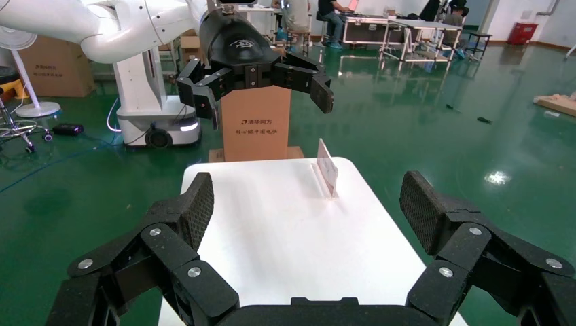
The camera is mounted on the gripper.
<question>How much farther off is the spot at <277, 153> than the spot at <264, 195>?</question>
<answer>Approx. 119 centimetres</answer>
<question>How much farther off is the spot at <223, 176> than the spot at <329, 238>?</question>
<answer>Approx. 19 centimetres</answer>
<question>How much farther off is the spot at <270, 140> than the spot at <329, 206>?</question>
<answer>Approx. 115 centimetres</answer>
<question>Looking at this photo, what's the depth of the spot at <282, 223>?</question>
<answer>Approx. 76 centimetres</answer>
